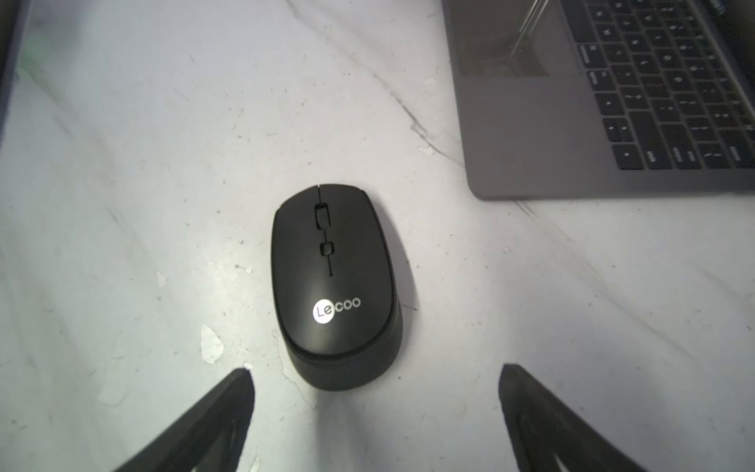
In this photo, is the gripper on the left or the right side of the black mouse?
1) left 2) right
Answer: 2) right
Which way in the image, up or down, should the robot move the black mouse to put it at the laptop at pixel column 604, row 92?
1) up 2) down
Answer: 1) up
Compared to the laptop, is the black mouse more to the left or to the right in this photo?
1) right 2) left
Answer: 2) left
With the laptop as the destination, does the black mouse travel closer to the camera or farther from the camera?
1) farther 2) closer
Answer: 1) farther
